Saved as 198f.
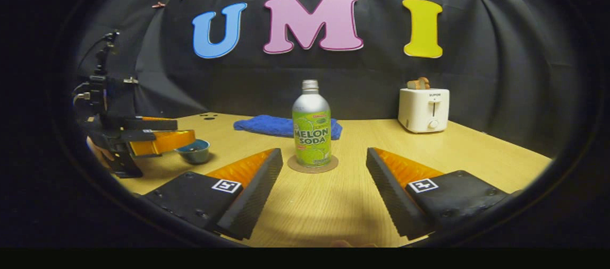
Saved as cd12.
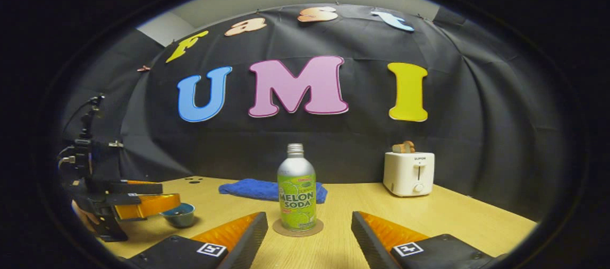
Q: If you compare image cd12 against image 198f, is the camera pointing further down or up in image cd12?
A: Up
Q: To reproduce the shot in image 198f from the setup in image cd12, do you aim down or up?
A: Down
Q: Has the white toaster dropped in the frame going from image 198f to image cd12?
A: Yes
